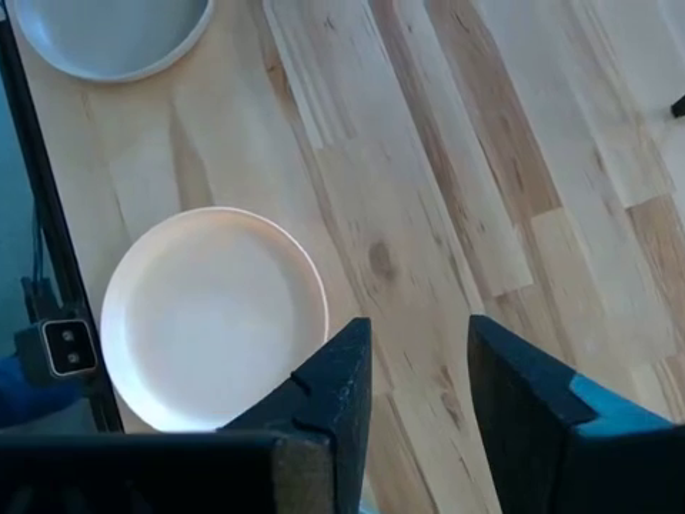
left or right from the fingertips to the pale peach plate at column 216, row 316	Left.
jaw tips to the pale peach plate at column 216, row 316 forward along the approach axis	25 centimeters.
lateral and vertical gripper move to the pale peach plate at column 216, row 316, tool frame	15 centimeters to the left, then 12 centimeters down.
